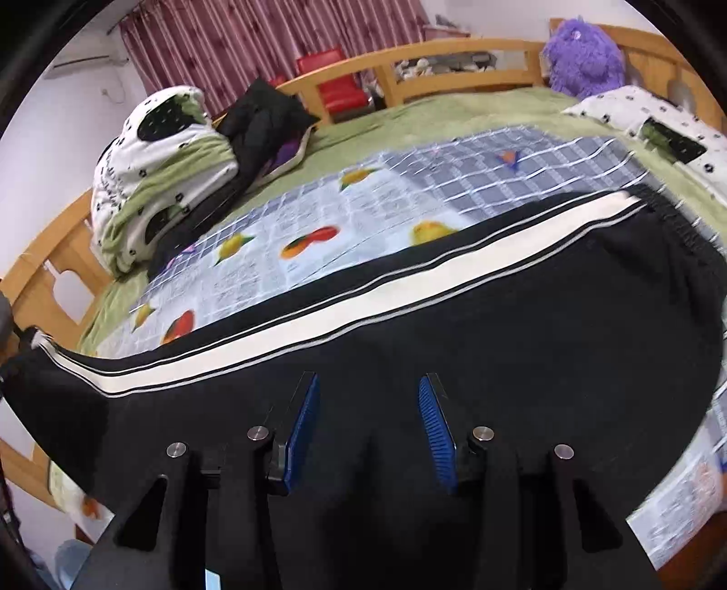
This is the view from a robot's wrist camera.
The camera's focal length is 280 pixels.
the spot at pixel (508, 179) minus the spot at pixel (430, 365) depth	14 cm.
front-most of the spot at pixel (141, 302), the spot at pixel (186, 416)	The spot at pixel (186, 416).
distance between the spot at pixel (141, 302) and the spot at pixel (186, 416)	42 cm.
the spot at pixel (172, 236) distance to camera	57 cm.
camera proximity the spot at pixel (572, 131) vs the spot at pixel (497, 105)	The spot at pixel (572, 131).
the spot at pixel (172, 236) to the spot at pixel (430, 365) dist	70 cm.
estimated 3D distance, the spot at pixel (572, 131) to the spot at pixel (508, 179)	39 cm.
